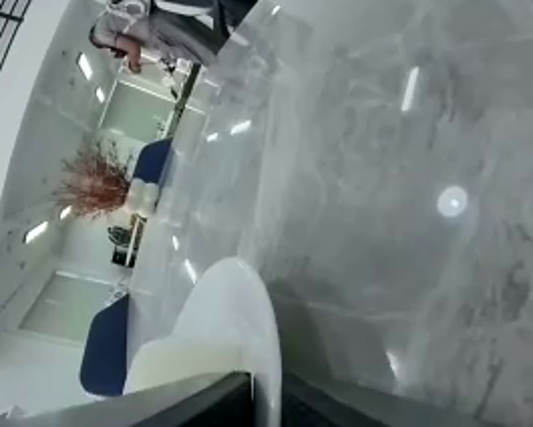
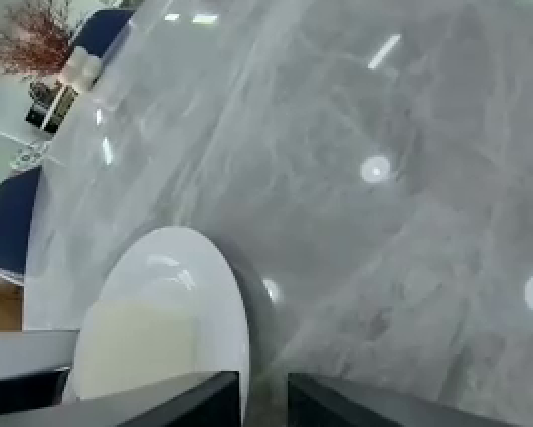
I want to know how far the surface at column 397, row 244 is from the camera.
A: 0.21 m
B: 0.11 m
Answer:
B
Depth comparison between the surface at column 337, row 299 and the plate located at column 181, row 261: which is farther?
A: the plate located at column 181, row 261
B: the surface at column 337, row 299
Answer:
A
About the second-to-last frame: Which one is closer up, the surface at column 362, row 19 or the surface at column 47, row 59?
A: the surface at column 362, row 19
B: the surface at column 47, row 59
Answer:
A
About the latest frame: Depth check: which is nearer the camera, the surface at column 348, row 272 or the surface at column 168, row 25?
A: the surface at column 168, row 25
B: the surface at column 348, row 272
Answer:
B
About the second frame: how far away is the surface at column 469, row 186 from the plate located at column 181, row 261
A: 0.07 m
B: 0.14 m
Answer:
B
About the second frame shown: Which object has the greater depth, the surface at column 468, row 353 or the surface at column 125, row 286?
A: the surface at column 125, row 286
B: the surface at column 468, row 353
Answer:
A
